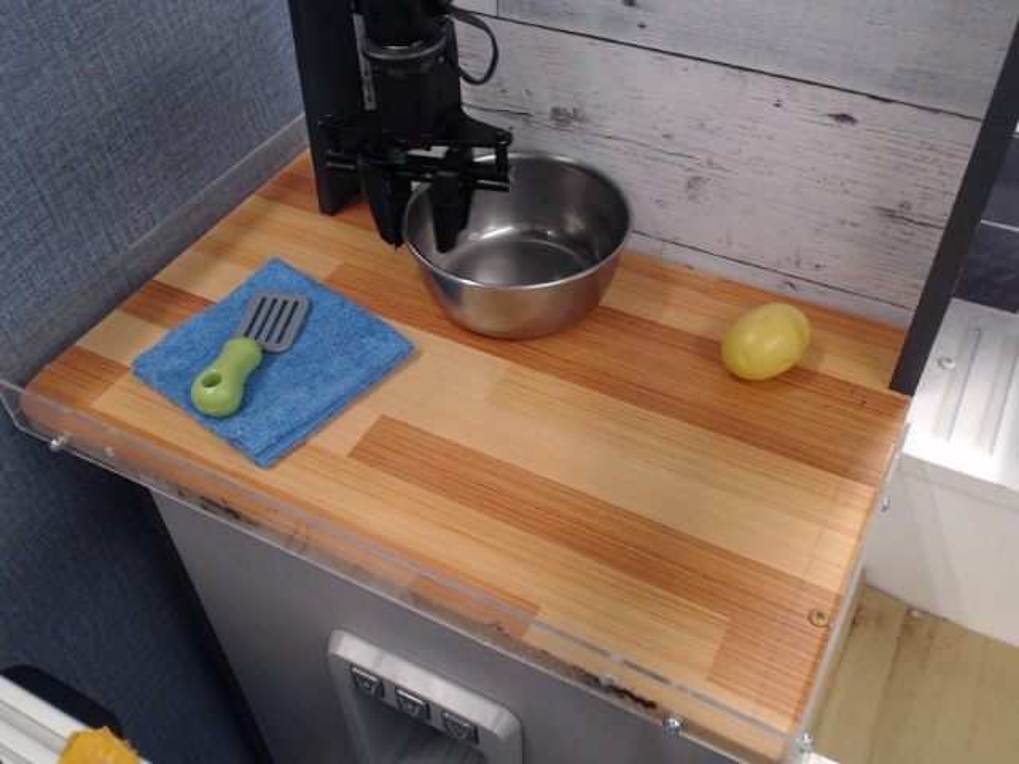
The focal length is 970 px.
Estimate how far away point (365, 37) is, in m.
0.457
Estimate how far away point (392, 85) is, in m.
0.458
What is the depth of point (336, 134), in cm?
49.8
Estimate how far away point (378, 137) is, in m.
0.481
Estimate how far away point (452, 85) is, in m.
0.485
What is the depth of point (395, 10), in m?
0.433
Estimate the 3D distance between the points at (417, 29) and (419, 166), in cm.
7.4
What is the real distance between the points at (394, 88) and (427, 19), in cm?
3.5
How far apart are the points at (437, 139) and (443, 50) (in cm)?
4.2
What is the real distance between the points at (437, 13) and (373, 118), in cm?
7.1
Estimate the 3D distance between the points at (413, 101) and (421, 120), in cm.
1.0
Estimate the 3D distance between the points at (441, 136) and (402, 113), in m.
0.022
